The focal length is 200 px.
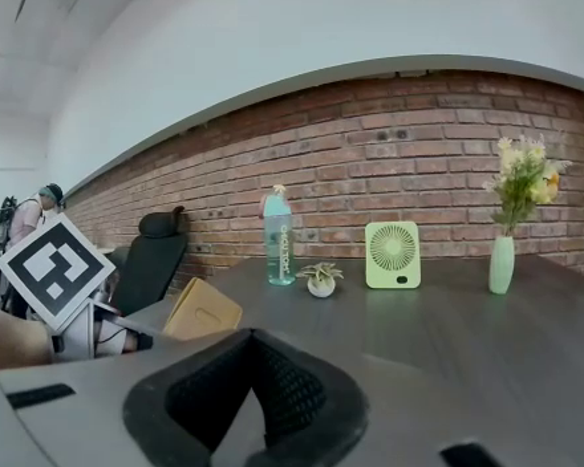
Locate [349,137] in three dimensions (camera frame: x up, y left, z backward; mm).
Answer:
(355, -222, -706)

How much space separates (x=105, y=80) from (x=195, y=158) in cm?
128.4

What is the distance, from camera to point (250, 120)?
0.806 meters

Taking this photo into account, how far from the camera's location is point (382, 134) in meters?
0.670

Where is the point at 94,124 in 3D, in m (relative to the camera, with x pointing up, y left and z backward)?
(0.915, 1.554, -1.024)

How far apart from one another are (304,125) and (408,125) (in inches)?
15.19

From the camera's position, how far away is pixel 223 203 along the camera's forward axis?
2.963 feet

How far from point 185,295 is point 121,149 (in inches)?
52.55

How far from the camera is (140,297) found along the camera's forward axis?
720 mm

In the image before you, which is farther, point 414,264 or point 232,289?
point 232,289

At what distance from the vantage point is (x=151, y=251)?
0.838m

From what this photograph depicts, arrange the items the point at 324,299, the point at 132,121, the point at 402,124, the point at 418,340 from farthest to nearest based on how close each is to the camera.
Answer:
the point at 132,121
the point at 402,124
the point at 324,299
the point at 418,340

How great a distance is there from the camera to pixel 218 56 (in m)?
0.658

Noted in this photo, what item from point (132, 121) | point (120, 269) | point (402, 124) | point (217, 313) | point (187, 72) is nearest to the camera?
point (217, 313)

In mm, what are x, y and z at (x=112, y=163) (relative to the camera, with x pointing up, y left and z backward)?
(510, 1255, -1034)

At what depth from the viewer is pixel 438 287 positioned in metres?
0.443

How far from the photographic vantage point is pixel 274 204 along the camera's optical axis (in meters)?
0.517

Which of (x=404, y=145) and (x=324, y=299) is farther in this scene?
(x=404, y=145)

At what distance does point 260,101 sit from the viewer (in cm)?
77.7

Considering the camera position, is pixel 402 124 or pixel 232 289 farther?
pixel 402 124

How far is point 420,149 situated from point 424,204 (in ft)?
0.641

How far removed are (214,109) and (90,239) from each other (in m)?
2.039

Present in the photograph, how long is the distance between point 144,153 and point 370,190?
4.408ft
